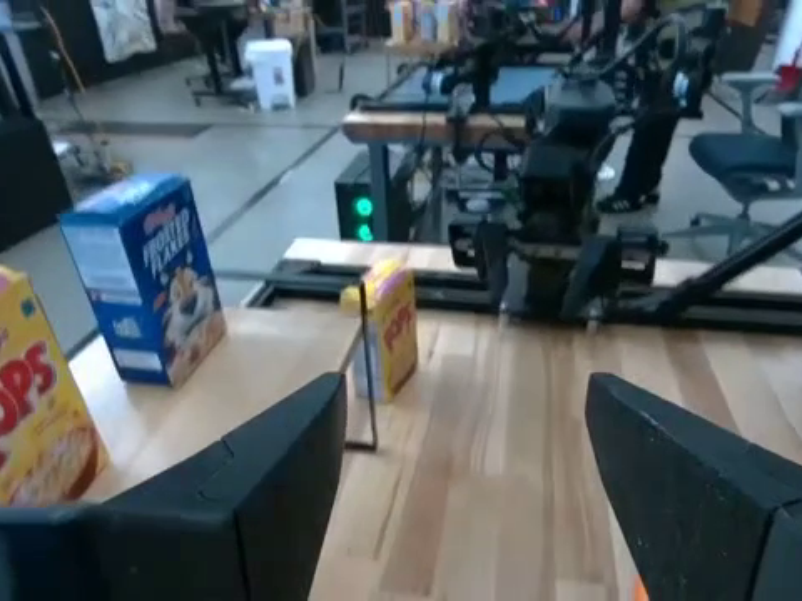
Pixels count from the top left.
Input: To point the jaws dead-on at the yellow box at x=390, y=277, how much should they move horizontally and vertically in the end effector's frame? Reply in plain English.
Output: Go 4.5 cm left and 9.9 cm down.
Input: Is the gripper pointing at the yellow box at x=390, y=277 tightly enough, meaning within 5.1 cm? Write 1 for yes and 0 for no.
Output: 0
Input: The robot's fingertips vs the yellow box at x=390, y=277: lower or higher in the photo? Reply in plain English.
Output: In the photo, the robot's fingertips appear lower than the yellow box at x=390, y=277.
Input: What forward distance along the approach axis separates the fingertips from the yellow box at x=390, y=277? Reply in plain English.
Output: About 40.6 cm.
